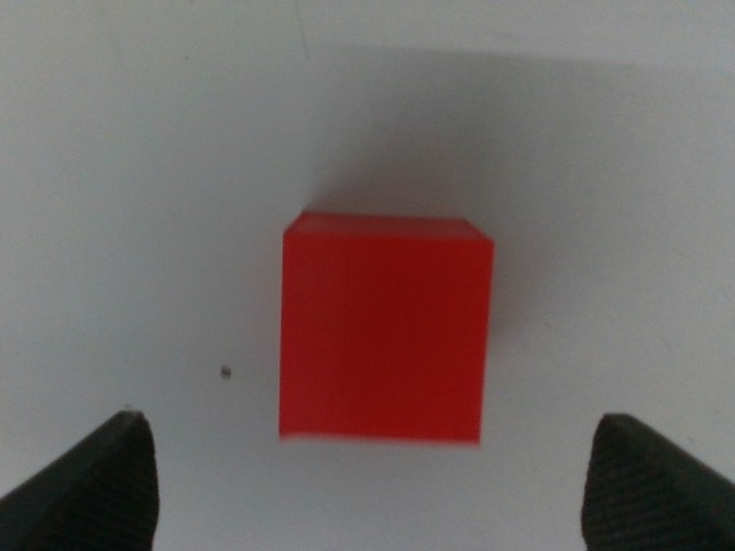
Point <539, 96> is 0.0 inches above the table.
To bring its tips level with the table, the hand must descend 4.0 inches.
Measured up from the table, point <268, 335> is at 0.0 inches.
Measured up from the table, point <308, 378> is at 1.9 inches.
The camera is 8.2 inches above the table.
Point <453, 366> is 1.9 inches above the table.
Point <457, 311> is 1.8 inches above the table.
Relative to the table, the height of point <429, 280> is 1.8 inches.
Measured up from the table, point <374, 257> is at 1.8 inches.
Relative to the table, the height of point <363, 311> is 1.8 inches.
